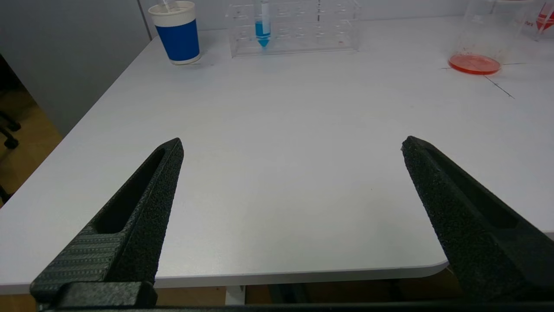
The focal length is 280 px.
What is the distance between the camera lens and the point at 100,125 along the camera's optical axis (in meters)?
0.384

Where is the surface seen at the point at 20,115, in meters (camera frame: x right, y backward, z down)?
(-1.764, -1.923, -0.270)

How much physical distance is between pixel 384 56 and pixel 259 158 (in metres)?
0.325

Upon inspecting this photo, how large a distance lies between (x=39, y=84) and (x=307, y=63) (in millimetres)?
849

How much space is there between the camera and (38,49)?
30.01 inches

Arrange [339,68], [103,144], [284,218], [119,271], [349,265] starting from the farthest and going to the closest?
1. [339,68]
2. [103,144]
3. [284,218]
4. [349,265]
5. [119,271]

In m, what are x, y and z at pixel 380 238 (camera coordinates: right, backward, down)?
(0.089, -0.232, 0.070)

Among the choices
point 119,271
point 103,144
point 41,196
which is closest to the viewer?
point 119,271

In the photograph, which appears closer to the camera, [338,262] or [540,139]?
[338,262]

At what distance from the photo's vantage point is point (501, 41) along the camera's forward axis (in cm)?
40.4

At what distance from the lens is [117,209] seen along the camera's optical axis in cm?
8.1

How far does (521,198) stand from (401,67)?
0.899 ft

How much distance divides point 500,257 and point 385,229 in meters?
0.178

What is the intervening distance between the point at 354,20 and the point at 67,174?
0.557 m

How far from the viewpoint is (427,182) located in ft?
0.337

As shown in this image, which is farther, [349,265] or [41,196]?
[41,196]

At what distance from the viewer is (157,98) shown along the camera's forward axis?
43.0cm

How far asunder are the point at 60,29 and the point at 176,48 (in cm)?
46.5

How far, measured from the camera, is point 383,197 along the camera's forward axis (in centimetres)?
26.2

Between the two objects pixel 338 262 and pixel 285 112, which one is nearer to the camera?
pixel 338 262

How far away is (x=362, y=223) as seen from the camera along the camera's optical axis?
0.243 m

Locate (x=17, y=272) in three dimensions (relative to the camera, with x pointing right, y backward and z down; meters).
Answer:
(-0.213, -0.230, 0.098)

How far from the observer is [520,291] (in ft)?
0.204
